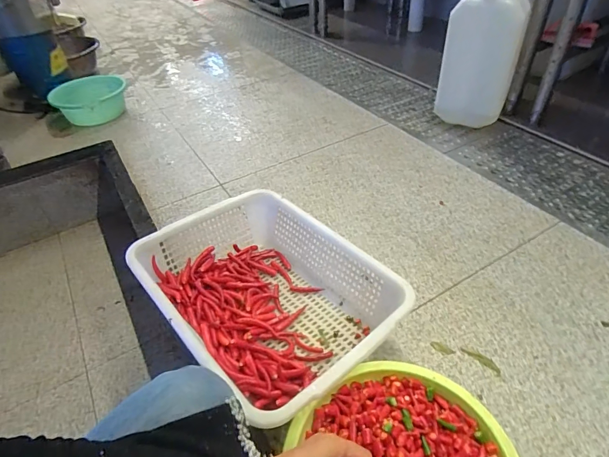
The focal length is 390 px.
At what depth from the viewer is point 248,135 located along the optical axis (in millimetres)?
1219

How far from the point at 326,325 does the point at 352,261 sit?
125 mm

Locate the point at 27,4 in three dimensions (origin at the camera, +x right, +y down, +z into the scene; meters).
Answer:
(-0.948, -0.767, 1.330)

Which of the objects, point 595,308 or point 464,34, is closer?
point 595,308

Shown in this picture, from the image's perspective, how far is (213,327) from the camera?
653mm

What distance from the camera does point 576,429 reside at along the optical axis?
22.01 inches

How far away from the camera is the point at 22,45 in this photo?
134.9 centimetres

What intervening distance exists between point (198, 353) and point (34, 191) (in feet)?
3.168

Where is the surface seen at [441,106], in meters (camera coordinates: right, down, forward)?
(0.416, -0.370, 1.177)

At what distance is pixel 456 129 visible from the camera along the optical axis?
1.177m

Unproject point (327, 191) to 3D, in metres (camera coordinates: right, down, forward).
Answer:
(0.060, -0.095, 1.001)

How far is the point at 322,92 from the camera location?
142.1 centimetres

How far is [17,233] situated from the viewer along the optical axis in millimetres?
1196

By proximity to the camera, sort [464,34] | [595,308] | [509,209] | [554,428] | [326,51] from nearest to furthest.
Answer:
[554,428]
[595,308]
[509,209]
[464,34]
[326,51]

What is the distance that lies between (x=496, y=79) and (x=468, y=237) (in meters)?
0.514

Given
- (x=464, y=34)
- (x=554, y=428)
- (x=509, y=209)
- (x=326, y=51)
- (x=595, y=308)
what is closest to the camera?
(x=554, y=428)

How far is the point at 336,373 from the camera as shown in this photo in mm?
508

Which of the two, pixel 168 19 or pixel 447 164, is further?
pixel 168 19

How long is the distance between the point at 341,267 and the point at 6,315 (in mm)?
922

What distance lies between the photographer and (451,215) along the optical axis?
90.6cm

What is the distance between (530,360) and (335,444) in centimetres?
43.2

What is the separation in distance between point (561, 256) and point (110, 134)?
4.317ft

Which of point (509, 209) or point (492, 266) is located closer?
point (492, 266)
